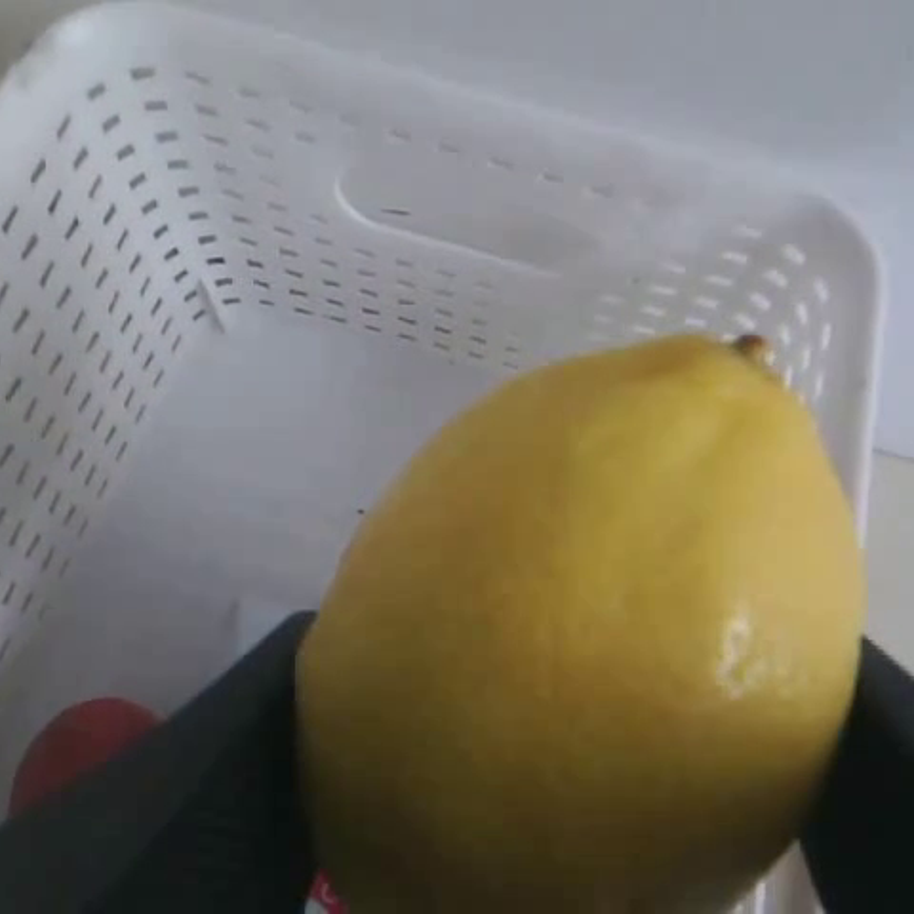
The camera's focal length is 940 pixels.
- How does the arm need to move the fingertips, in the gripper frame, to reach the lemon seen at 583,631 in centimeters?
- Relative to the jaws and in their own frame, the lemon seen at 583,631 is 0.0 cm to the right, 2.8 cm up and 3.2 cm back.
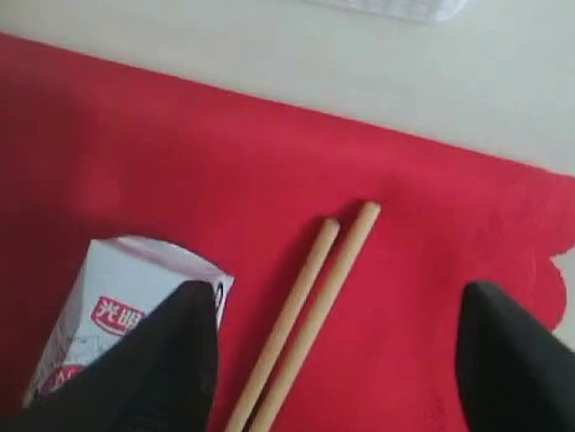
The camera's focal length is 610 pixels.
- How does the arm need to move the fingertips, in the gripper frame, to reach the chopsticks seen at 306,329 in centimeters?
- Relative to the jaws and in their own frame, the chopsticks seen at 306,329 is 1.1 cm to the left, 7.2 cm down and 9.8 cm forward.
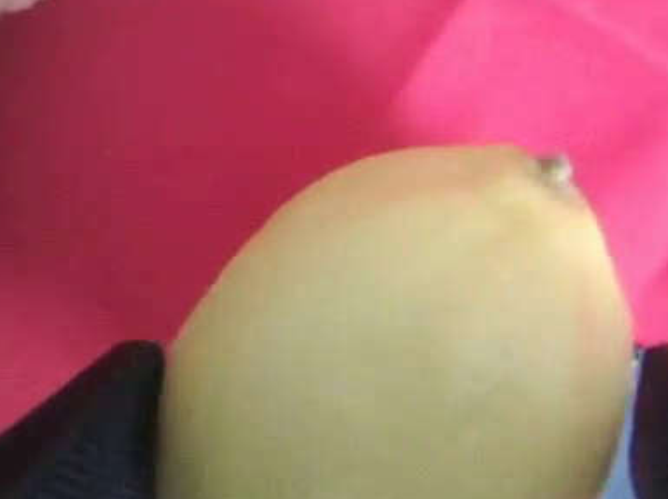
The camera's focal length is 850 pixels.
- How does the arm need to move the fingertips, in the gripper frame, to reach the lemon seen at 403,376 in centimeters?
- Relative to the jaws and in their own frame, the lemon seen at 403,376 is 0.1 cm to the left, 1.8 cm up and 1.9 cm back.
